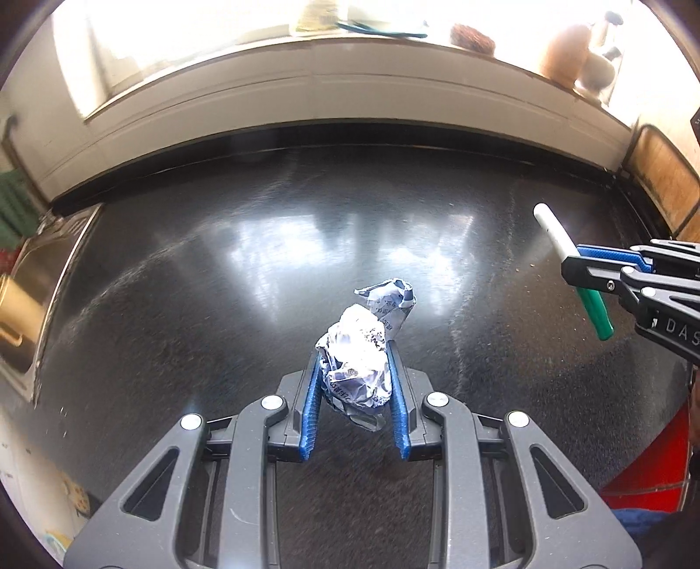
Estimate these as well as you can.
Question: Point to the marker, then give the depth in inches. If something is missing from the image, reply "absent".
Answer: (556, 230), 5.0 inches

